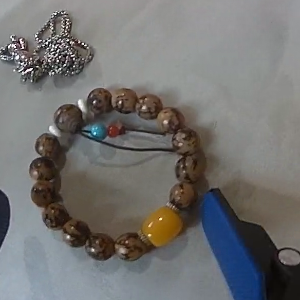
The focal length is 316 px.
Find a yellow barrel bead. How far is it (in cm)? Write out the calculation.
Position in the image: (160, 227)
Edges: (147, 242), (177, 212)
Apparent span = √((177 - 147)² + (242 - 212)²) = 42 px
Physical span ≈ 1.6 cm
Distance = focal length × physical span / apparent span = 316 × 1.6 / 42 = 12.0 cm
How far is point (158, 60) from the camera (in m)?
0.15
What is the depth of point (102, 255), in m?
0.11
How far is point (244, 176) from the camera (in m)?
0.12
